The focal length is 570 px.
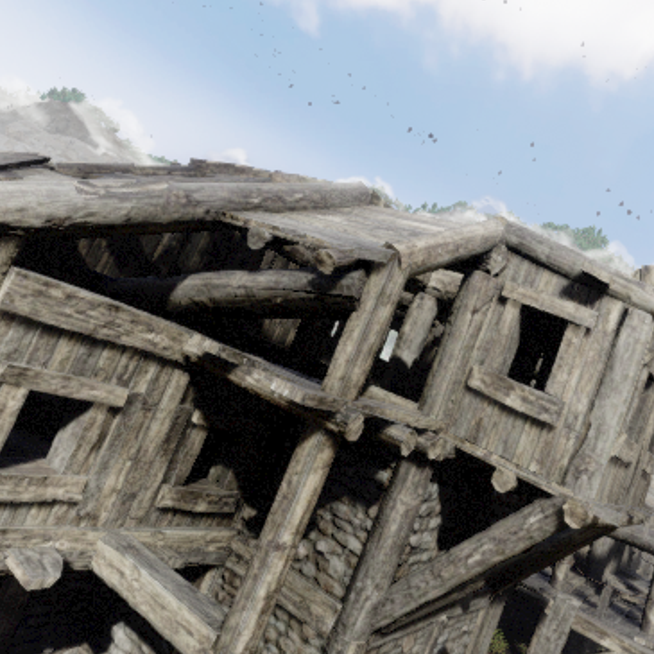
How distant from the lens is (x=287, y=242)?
22.9 feet

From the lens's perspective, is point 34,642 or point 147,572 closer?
point 147,572

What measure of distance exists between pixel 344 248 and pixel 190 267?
7489mm

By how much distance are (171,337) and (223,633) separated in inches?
135

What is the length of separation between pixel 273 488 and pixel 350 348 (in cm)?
375

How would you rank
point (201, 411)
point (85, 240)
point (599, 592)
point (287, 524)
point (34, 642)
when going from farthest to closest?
1. point (599, 592)
2. point (85, 240)
3. point (34, 642)
4. point (201, 411)
5. point (287, 524)

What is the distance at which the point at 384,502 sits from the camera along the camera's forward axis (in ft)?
25.1

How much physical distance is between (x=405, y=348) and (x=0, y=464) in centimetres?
678

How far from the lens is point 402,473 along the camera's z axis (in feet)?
24.9

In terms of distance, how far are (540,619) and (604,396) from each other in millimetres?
10429

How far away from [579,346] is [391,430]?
2.63 m

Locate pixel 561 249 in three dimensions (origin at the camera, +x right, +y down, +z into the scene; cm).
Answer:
(312, -100, 734)

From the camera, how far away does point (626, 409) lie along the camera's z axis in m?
6.43

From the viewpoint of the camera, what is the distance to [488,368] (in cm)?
748

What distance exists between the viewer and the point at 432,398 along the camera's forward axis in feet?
25.0

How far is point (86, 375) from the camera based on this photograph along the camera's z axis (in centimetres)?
674

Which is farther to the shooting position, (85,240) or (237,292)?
(85,240)

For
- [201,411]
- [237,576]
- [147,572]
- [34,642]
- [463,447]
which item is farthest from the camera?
[34,642]

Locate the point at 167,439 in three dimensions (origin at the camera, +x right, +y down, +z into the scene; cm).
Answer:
(-200, 150, 765)

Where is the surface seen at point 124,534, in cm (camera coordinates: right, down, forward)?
(-253, 268, 750)

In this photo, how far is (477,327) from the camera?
7695mm

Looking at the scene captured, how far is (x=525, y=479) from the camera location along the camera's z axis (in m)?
6.72

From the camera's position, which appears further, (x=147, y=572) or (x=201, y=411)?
(x=201, y=411)
